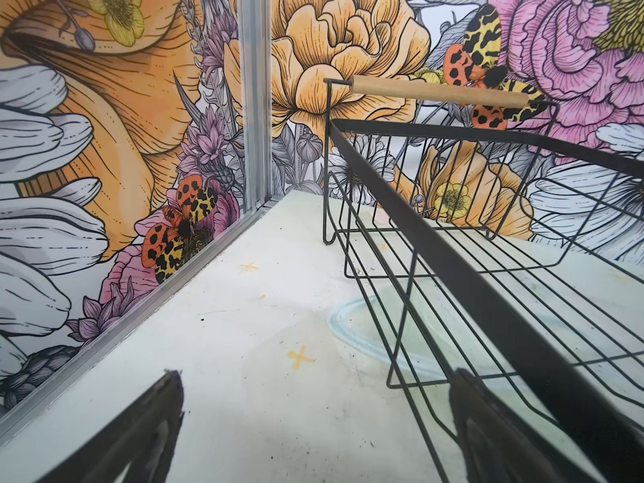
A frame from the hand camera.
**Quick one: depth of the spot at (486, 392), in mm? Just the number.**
81

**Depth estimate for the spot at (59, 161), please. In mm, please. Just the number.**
222

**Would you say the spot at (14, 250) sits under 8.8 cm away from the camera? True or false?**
false

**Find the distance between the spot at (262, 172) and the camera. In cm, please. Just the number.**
51.9

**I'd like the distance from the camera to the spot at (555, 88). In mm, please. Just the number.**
366

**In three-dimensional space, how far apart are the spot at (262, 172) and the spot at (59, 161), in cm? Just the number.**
32.1

